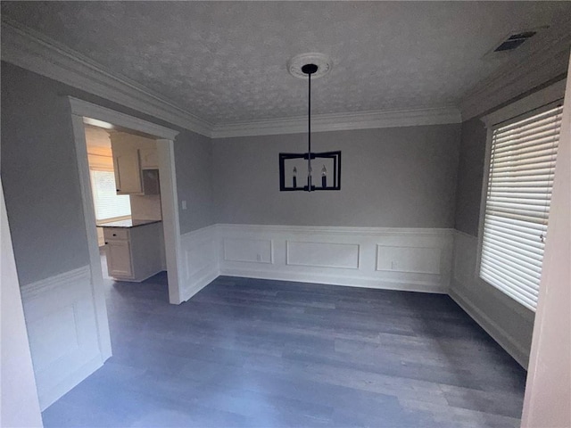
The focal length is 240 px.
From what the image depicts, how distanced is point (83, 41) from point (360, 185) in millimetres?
3066

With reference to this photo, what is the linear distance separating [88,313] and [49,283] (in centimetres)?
43

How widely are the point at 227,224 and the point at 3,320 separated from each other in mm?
3424

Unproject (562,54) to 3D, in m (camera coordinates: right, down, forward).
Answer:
(1.87, -1.07, 1.63)

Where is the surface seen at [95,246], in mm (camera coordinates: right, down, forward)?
(-1596, 273, 2023)

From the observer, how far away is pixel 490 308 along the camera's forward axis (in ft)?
7.86

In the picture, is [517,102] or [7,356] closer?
[7,356]

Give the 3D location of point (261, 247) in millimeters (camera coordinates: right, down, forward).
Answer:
(-377, 534, 3852)

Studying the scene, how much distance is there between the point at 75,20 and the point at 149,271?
11.5ft

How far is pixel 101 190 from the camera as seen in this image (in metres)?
5.92

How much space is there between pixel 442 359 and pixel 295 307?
1.52 metres

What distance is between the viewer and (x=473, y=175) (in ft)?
8.97

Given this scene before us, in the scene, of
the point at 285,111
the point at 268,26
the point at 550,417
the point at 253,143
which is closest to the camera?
the point at 550,417

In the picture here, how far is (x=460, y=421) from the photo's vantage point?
153 cm

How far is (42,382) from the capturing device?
1657 mm

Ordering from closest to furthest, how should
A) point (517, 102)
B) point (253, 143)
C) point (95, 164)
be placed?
point (517, 102) < point (253, 143) < point (95, 164)

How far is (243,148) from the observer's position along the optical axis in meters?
3.67

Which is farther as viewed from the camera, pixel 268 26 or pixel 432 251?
pixel 432 251

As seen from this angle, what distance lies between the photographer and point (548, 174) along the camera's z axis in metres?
1.77

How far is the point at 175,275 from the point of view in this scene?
121 inches

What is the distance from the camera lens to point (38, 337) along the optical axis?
5.42ft

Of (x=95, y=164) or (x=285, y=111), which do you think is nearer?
(x=285, y=111)

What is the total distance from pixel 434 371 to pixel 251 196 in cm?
295
